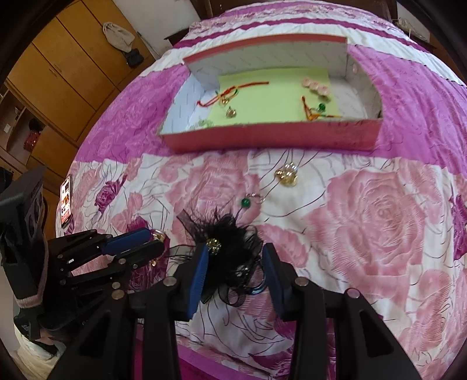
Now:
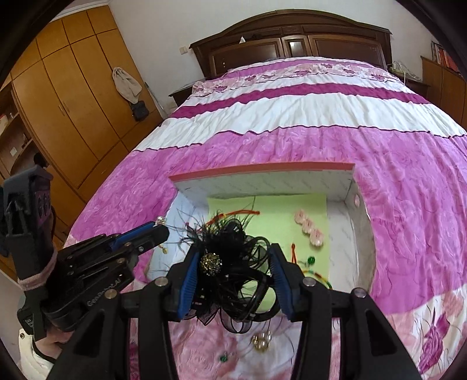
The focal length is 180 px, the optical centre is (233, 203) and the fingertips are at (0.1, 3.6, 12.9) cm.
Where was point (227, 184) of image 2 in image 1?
[238, 59]
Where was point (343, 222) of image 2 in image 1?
[346, 89]
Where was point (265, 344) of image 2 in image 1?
[291, 174]
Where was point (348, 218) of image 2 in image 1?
[350, 87]
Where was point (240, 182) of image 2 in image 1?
[250, 56]
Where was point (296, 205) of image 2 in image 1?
[301, 76]
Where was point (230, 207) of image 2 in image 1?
[241, 81]
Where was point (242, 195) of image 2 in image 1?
[252, 70]
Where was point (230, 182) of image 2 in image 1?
[240, 57]
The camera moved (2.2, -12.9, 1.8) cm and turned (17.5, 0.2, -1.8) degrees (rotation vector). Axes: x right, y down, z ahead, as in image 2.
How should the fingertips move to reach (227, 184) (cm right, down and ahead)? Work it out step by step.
Match in image 1: (238, 59)
Lens distortion: too large to triangulate
Depth by eye ≈ 26.6 cm
Right of the camera ≈ -1.0 cm
Down from the camera ≈ -2.7 cm
Offset = (right, down, depth) - fingertips = (-1.0, -2.7, 26.6) - (0.1, 3.6, 12.9) = (-1.1, -6.3, 13.7) cm
Would the fingertips close on that exact spot? no
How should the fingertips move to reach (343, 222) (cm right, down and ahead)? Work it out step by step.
Match in image 1: (346, 89)
Lens distortion: too large to triangulate
Depth by eye ≈ 21.5 cm
Right of the camera ≈ 15.2 cm
Down from the camera ≈ 2.6 cm
Offset = (right, down, depth) - fingertips = (15.2, 2.6, 21.5) - (0.1, 3.6, 12.9) = (15.1, -1.0, 8.6) cm
Would the fingertips close on that exact spot? no
